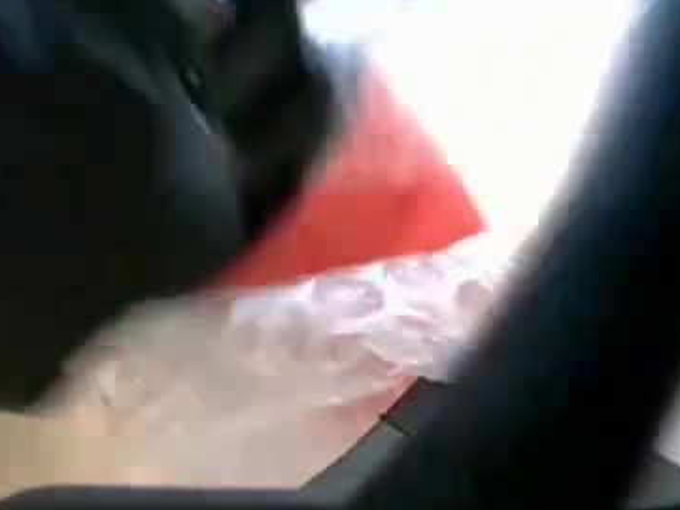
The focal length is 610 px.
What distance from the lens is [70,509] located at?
39 millimetres

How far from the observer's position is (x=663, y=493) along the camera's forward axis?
0.177 ft

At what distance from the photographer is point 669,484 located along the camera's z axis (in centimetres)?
5.6

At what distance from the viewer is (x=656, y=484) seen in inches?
2.26

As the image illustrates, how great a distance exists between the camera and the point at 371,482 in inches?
2.40

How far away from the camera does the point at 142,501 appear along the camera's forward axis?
0.128 ft
